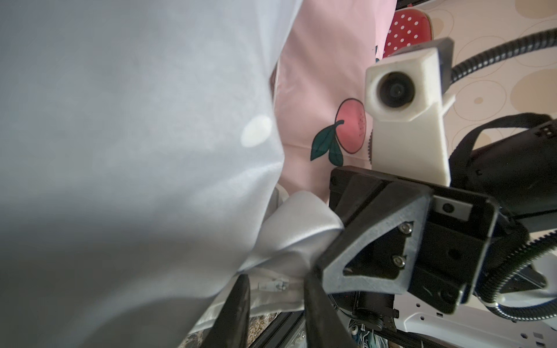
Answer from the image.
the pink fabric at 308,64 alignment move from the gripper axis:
3 cm to the right, 9 cm up
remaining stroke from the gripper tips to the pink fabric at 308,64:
13 cm
